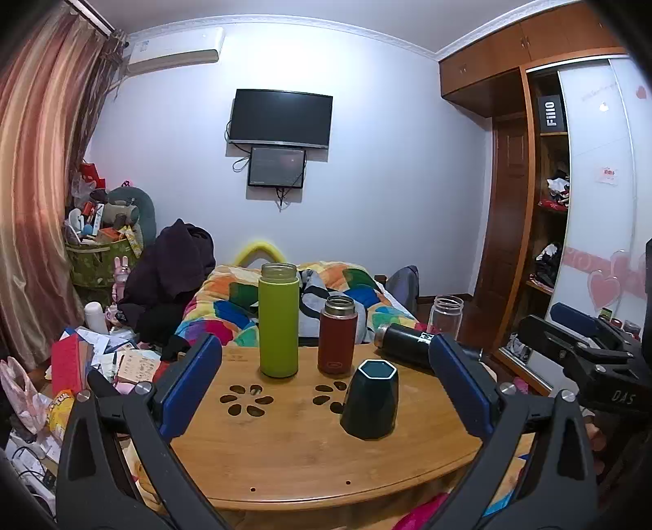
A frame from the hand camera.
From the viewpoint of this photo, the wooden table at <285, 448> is 23 cm away.
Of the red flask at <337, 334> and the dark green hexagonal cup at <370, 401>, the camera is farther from the red flask.
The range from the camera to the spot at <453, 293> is 243 cm.
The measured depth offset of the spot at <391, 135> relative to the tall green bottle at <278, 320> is 149 cm.
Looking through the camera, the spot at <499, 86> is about 125 cm away.
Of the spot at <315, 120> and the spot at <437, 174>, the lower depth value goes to the spot at <315, 120>.
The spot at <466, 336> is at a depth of 176 cm.
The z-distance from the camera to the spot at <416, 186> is 201 cm.
